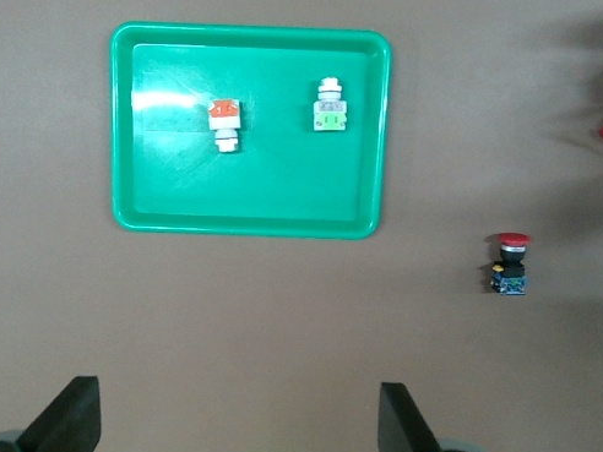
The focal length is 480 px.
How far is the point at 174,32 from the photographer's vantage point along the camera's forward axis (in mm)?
558

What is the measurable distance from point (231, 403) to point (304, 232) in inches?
10.67

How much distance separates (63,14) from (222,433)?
23.47 inches

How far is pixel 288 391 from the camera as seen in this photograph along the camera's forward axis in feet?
2.193

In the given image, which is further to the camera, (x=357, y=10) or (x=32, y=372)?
(x=32, y=372)

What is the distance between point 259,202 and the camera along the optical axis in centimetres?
62.0

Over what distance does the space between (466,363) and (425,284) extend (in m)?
0.132

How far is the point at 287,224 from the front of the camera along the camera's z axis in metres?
0.618

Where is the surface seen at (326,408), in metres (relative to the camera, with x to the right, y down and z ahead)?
(0.035, 0.260, 0.677)

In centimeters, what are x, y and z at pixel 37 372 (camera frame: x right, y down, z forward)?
(-37.0, 20.6, 63.7)

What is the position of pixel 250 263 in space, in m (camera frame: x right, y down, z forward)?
(-0.069, 0.051, 0.633)

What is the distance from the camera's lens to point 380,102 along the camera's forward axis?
0.588m

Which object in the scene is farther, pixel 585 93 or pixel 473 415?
pixel 473 415

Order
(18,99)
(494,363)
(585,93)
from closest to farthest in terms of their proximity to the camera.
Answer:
(18,99) → (585,93) → (494,363)

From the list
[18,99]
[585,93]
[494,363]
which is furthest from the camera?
[494,363]

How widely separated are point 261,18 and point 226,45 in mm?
55

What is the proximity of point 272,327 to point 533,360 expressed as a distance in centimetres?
37.2

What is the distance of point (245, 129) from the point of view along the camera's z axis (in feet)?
1.977

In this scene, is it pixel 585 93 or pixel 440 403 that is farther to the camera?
pixel 440 403

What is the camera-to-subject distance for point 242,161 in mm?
609

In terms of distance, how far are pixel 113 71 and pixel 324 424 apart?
55.1 centimetres

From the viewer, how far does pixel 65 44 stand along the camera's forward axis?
569 mm

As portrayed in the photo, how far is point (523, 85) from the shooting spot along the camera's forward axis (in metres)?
0.619
